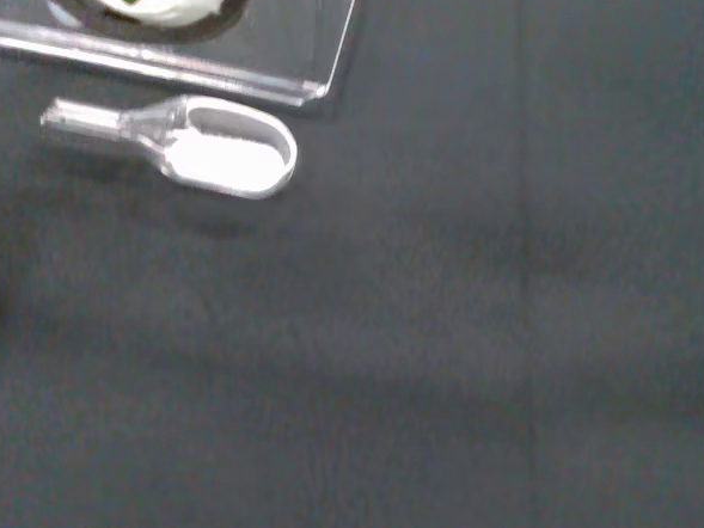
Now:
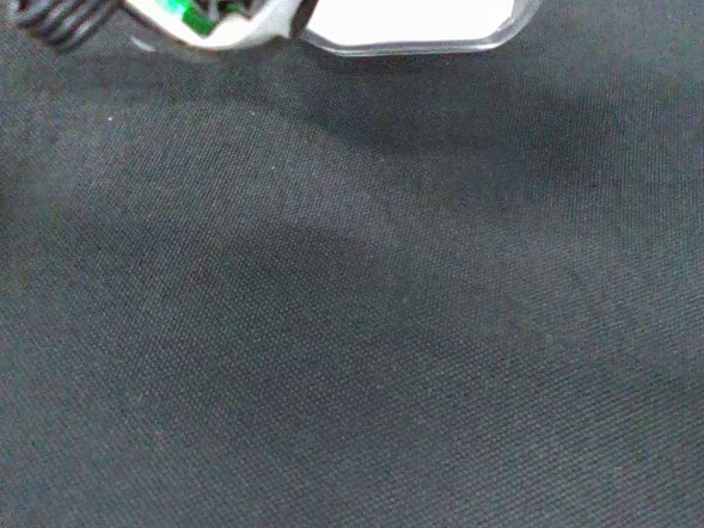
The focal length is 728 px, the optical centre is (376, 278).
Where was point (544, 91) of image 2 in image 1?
[288, 227]
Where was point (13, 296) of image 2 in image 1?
[11, 357]
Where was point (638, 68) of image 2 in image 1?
[340, 211]
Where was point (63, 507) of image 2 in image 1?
[48, 452]
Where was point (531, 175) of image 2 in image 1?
[276, 276]
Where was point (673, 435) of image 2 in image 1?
[326, 403]
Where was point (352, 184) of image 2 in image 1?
[183, 286]
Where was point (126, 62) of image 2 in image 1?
[56, 219]
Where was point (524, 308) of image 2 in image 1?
[265, 348]
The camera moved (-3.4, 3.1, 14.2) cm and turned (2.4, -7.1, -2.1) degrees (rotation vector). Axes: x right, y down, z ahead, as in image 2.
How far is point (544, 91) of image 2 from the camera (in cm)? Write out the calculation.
In image 1: (288, 227)
Lens distortion: small
With the camera's turn undone = (288, 227) rotated by (-2.4, 7.1, 2.1) degrees = (380, 256)
Disparity in y = 256 - 91 = 165 px
Pixels from centre = 256 - 278 = -22 px
Depth = (focal length * move down - pixels from centre * move ahead) / disparity = (728 * 3.1 - (-22) * 14.2) / 165 = (2256.8 - (-312.4)) / 165 = 2569.2 / 165 = 15.6 cm
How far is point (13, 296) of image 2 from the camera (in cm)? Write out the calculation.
In image 1: (11, 357)
Lens distortion: small
With the camera's turn undone = (11, 357) rotated by (-2.4, 7.1, 2.1) degrees = (113, 372)
Disparity in x = 113 - 13 = 100 px
Pixels from centre = 113 - 376 = -263 px
Depth = (focal length * move right - pixels from centre * move ahead) / disparity = (728 * (-3.4) - (-263) * 14.2) / 100 = (-2475.2 - (-3734.6)) / 100 = 1259.4 / 100 = 12.6 cm
